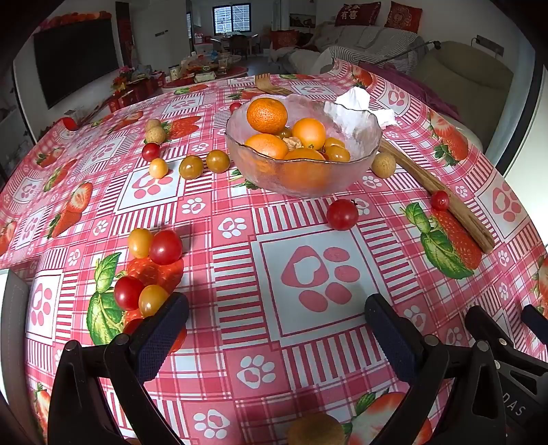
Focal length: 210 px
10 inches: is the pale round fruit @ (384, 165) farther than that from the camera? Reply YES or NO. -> NO
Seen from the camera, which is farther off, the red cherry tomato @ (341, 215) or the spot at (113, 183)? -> the spot at (113, 183)
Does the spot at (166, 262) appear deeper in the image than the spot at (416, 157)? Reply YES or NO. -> NO
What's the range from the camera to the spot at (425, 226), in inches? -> 5.7 inches
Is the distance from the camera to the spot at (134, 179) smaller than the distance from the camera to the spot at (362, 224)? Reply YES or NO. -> NO
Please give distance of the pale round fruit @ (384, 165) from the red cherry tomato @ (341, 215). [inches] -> 3.2 inches
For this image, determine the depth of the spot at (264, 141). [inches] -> 5.8 inches
